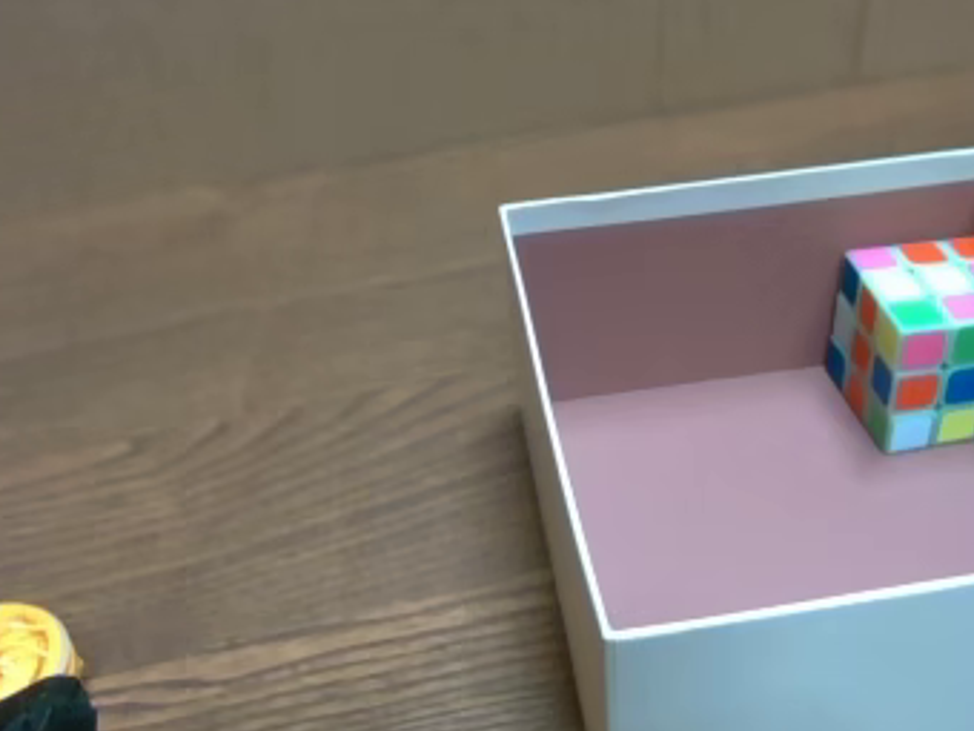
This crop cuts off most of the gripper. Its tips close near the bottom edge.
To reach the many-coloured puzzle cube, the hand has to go right.
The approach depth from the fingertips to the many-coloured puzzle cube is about 22 centimeters.
